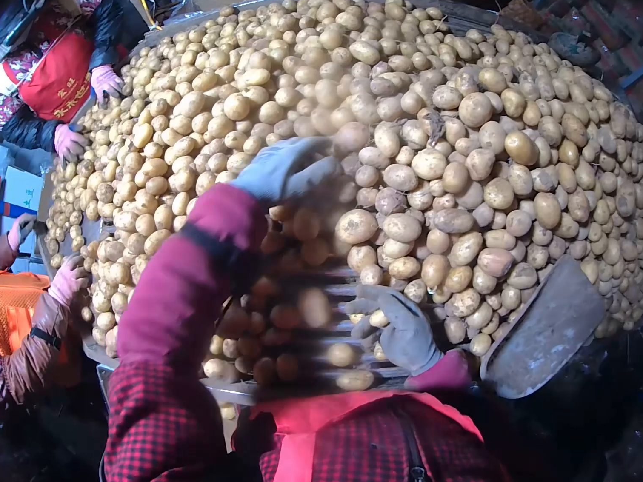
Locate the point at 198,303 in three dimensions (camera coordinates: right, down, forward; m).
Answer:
(-0.129, 0.065, 0.247)

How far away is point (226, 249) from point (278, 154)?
141 mm

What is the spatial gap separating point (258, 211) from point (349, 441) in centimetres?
25.1

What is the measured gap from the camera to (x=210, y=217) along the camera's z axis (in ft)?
0.873

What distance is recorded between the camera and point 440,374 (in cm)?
30.4

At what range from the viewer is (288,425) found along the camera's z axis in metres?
0.199

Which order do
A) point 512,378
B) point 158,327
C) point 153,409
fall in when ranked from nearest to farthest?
point 153,409 < point 158,327 < point 512,378

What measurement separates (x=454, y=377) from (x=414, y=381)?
60 mm

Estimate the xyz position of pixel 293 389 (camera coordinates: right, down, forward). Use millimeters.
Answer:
(-51, 263, 409)

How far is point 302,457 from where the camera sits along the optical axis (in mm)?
142

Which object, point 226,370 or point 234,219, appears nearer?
point 234,219

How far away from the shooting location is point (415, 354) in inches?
12.68

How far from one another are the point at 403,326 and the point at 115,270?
0.491 meters

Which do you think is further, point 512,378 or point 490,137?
point 512,378

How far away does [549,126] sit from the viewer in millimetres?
246

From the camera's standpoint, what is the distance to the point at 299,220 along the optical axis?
395mm

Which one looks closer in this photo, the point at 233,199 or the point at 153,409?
the point at 153,409

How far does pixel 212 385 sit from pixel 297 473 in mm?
323

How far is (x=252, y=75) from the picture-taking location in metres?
0.401

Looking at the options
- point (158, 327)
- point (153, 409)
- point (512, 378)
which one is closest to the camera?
point (153, 409)

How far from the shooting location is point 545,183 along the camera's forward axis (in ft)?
0.851

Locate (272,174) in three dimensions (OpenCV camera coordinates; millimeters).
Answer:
(-61, -82, 313)

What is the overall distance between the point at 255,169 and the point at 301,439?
0.994 ft
